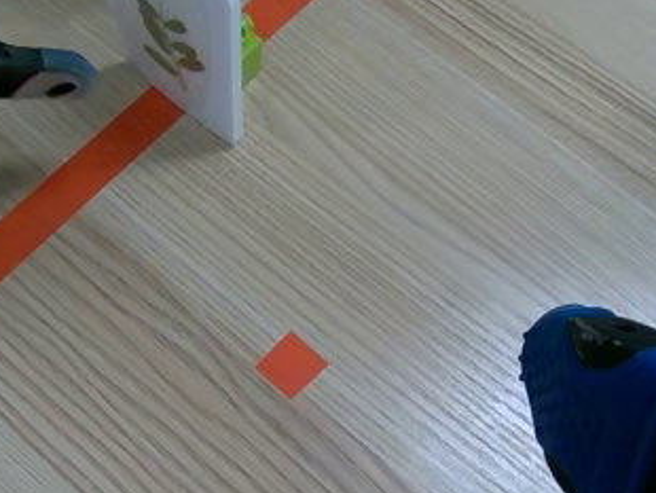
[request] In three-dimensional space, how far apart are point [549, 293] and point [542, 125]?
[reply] ~7.7 cm
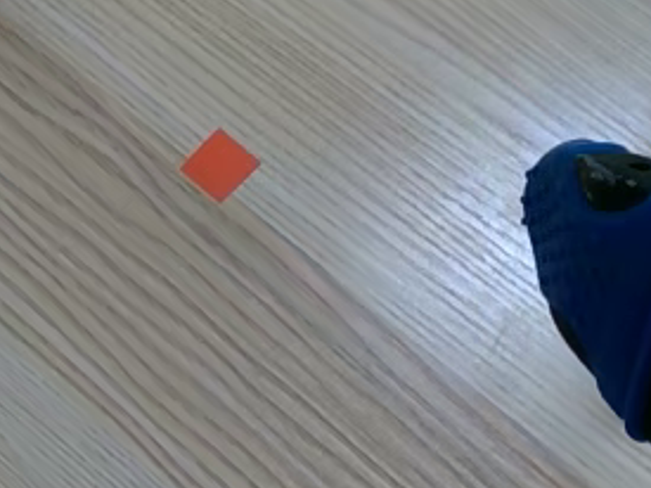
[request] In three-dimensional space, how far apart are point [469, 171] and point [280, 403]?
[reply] ~10.2 cm
